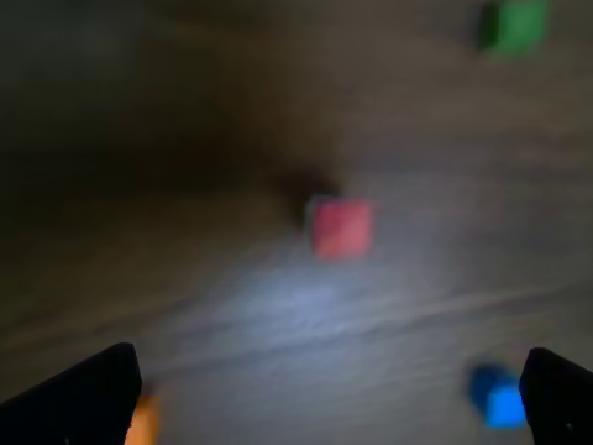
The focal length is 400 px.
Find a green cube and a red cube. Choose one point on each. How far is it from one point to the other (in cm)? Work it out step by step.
Green cube: at (515, 25), depth: about 24.0 cm
Red cube: at (342, 228), depth: about 21.9 cm
Gap in the image plane: about 16.1 cm
Depth gap = 24.0 - 21.9 = 2.1 cm
Distance = sqrt(gap in the image plane^2 + depth gap^2) = sqrt(16.1^2 + 2.1^2) = 16.2 cm
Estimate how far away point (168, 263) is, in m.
0.240
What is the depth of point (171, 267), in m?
0.240
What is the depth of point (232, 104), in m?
0.238
